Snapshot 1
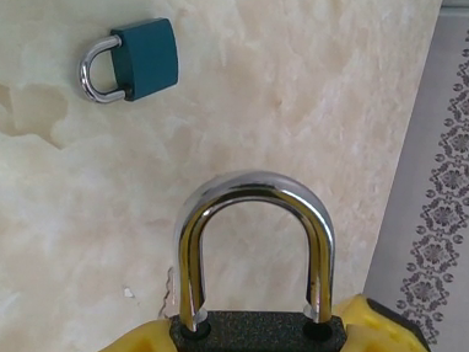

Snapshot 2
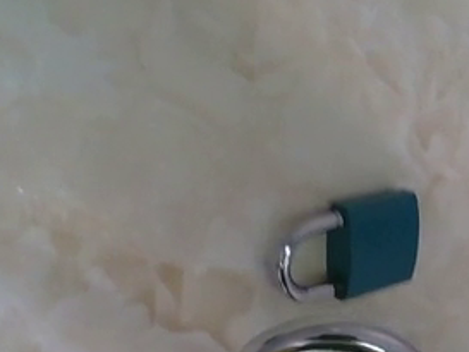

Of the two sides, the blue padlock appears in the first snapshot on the left.
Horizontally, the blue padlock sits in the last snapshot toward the right.
